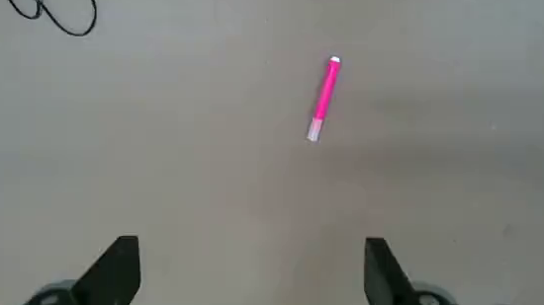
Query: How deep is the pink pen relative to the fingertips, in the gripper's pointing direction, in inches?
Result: 17.2 inches
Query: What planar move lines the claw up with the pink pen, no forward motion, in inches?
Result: 2.9 inches to the right; 1.0 inches up
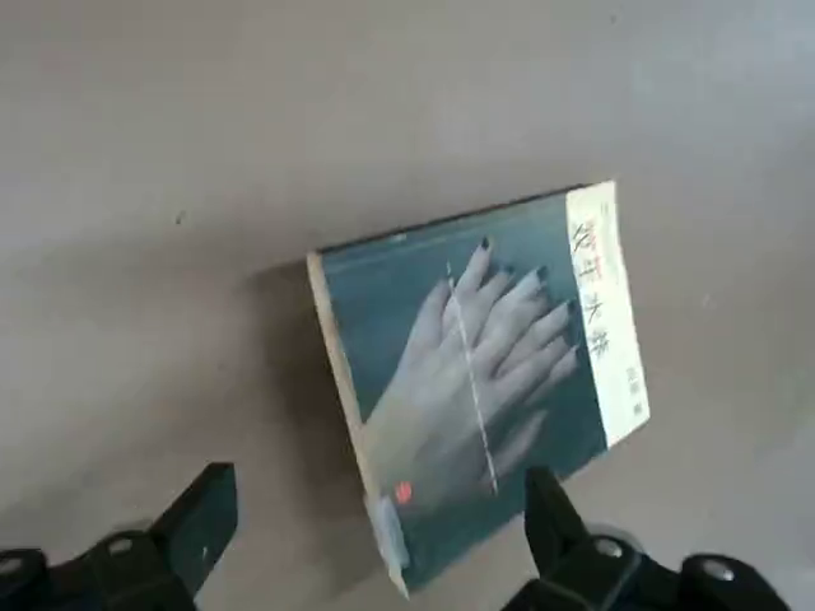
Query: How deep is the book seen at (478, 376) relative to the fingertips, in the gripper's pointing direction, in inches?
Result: 3.9 inches
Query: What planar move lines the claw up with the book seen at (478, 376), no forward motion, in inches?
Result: 1.6 inches to the right; 0.2 inches up
